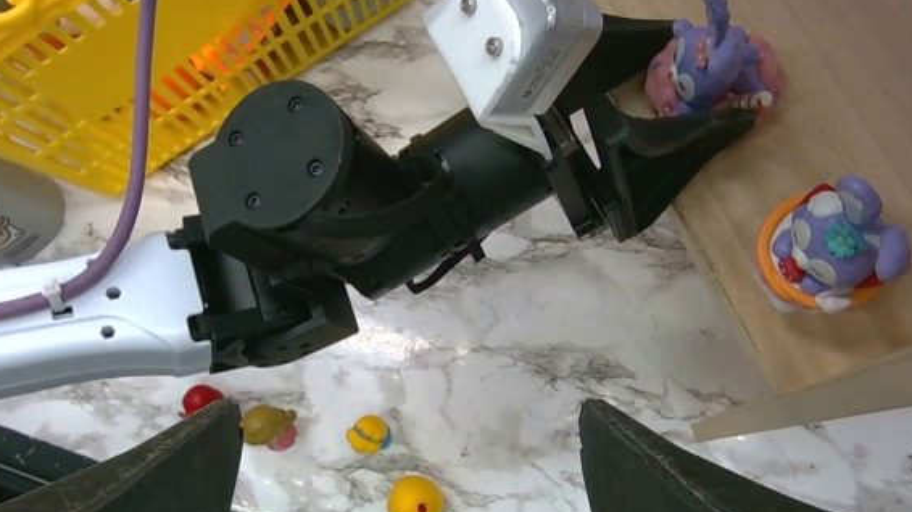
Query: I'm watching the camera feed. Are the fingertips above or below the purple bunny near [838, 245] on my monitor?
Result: below
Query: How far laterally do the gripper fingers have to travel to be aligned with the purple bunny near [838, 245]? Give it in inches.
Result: 6.2 inches right
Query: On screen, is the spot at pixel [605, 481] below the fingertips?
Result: yes
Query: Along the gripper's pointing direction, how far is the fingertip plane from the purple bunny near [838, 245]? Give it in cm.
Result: 9.3 centimeters
